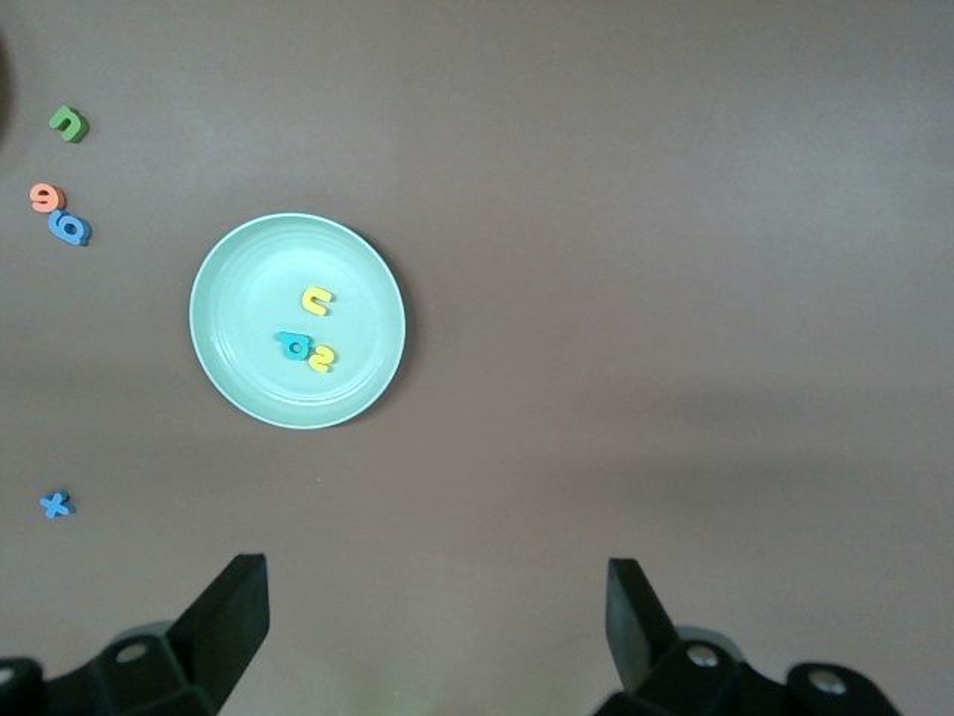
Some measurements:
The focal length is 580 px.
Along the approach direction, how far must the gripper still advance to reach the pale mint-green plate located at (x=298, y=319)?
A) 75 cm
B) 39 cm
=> B) 39 cm
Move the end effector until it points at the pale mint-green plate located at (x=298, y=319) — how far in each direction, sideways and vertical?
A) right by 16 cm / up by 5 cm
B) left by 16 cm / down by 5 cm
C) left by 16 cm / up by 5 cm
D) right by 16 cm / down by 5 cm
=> C) left by 16 cm / up by 5 cm
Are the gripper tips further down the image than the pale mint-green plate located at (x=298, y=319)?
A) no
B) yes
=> B) yes
